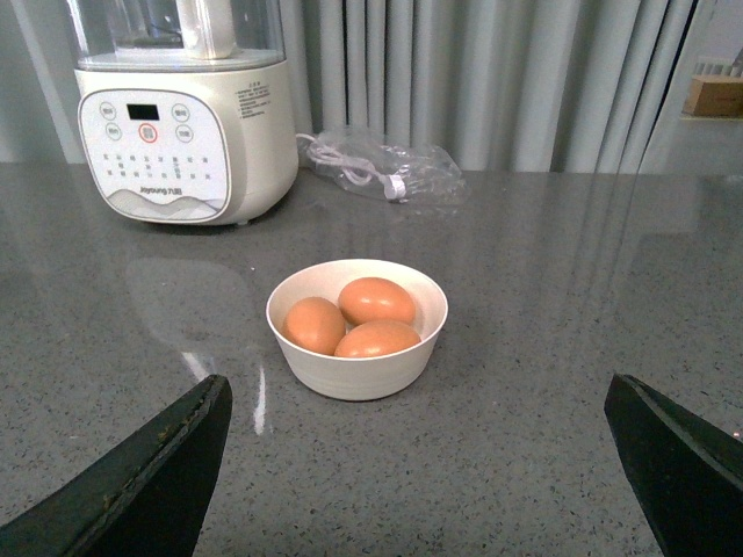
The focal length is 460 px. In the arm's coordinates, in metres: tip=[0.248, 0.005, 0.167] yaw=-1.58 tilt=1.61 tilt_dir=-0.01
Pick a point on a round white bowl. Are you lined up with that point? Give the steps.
Round white bowl: at (355, 360)
Spot straight below the gripper: below the picture
Gap right in the picture ≈ -0.020 m
Gap up in the picture ≈ 0.130 m
Picture right, in the arm's axes = (cos(yaw), sin(yaw)) = (cos(-1.58), sin(-1.58)) = (-0.009, -1.000)
Picture up, in the arm's axes = (-sin(yaw), cos(yaw)) = (1.000, -0.009)
Move = gap right · picture right + gap up · picture up = -0.020 · (-0.009, -1.000) + 0.130 · (1.000, -0.009) = (0.130, 0.019) m
Goal = tip + move = (0.248, 0.005) + (0.130, 0.019) = (0.378, 0.024) m
Distance to move = √(0.130² + 0.019²) = 0.131 m
Lined up (within 0.02 m)? 0.131 ≥ 0.02, so no
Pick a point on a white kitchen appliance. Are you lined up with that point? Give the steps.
White kitchen appliance: at (179, 127)
Spot straight below the gripper: below the picture
Gap right in the picture ≈ -0.192 m
Gap up in the picture ≈ 0.370 m
Picture right, in the arm's axes = (cos(yaw), sin(yaw)) = (cos(-1.58), sin(-1.58)) = (-0.009, -1.000)
Picture up, in the arm's axes = (-sin(yaw), cos(yaw)) = (1.000, -0.009)
Move = gap right · picture right + gap up · picture up = -0.192 · (-0.009, -1.000) + 0.370 · (1.000, -0.009) = (0.372, 0.189) m
Goal = tip + move = (0.248, 0.005) + (0.372, 0.189) = (0.620, 0.194) m
Distance to move = √(0.372² + 0.189²) = 0.417 m
Lined up (within 0.02 m)? 0.417 ≥ 0.02, so no
